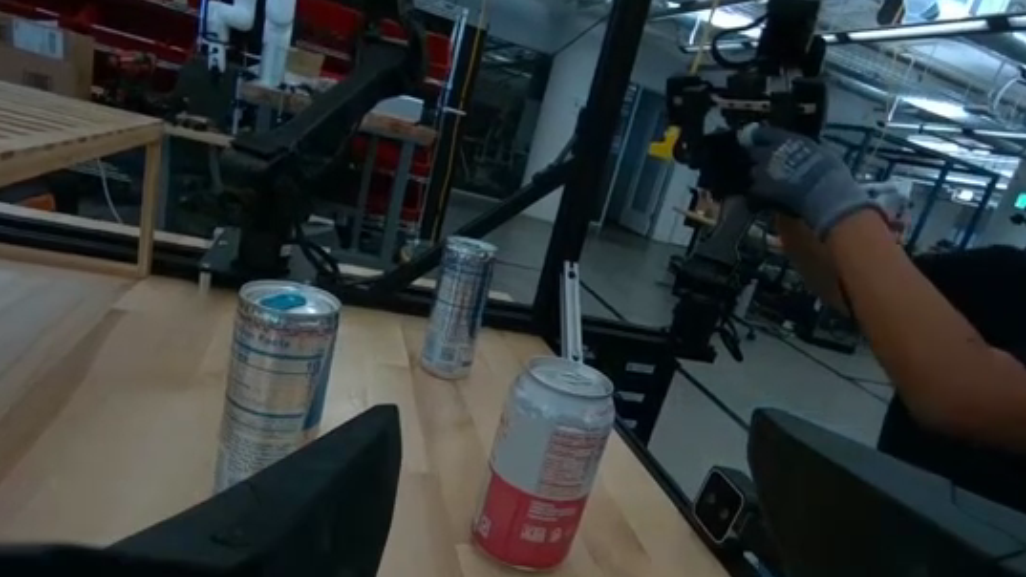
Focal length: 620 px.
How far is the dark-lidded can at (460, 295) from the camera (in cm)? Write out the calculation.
Actual size ≈ 14.2 cm
Opposite edges: (443, 377), (473, 239)
Size in the image = √((473 − 443)² + (377 − 239)²) = 141 px
Distance = focal length × actual size / size in the image = 620 × 14.2 / 141 = 62.4 cm
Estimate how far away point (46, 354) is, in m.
0.47
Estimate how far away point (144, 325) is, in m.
0.56
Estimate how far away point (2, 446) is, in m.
0.36
